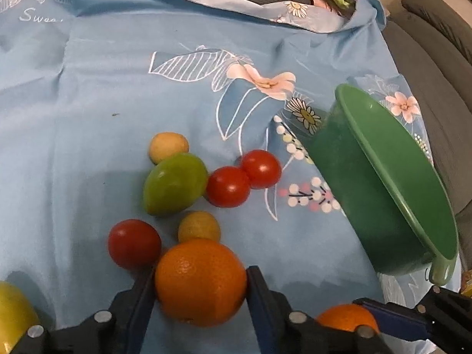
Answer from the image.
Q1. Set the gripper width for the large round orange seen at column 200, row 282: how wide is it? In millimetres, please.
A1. It's about 42 mm across.

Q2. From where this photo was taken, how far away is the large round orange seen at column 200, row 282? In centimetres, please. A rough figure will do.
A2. Estimated at 10 cm.

